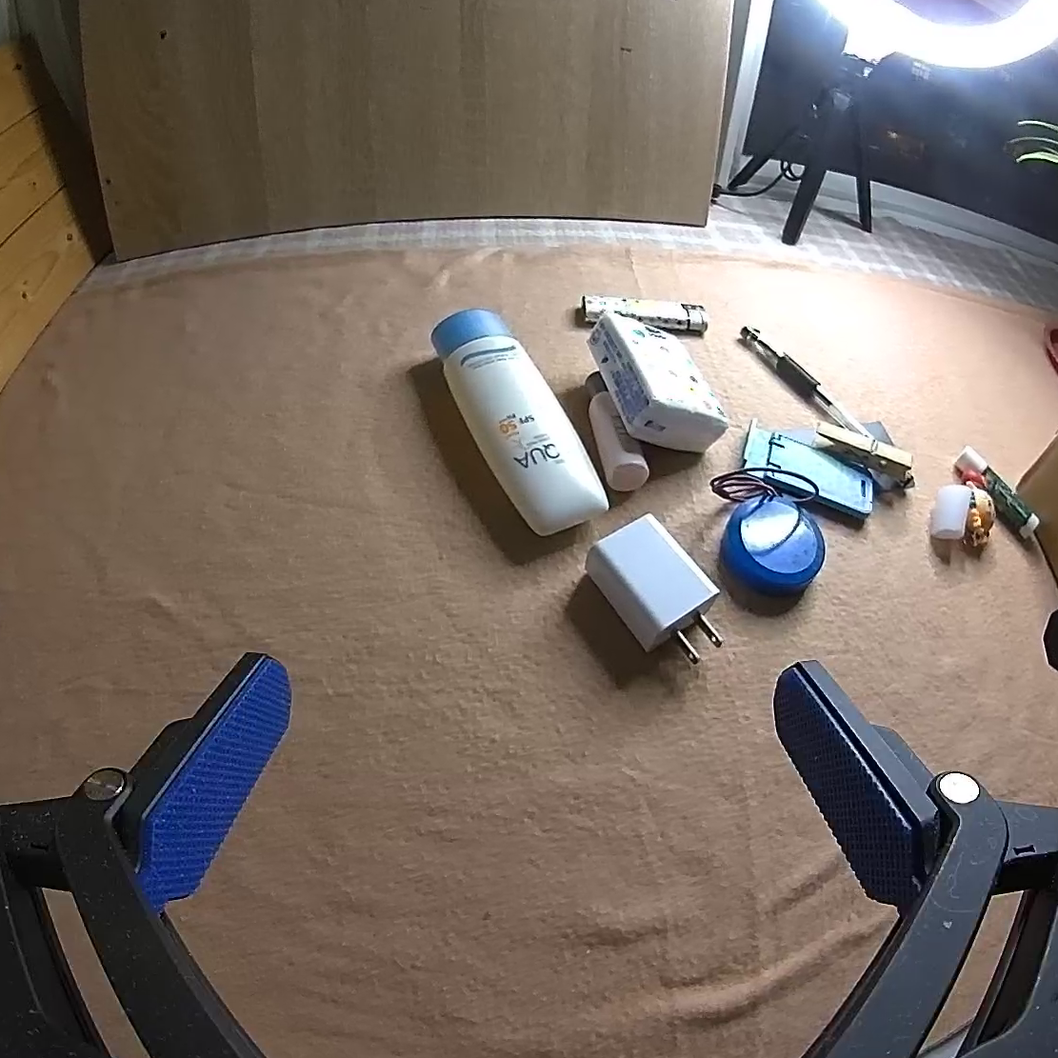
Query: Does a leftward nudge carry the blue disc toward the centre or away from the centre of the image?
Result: toward the centre
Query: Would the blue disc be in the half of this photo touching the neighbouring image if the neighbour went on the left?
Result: no
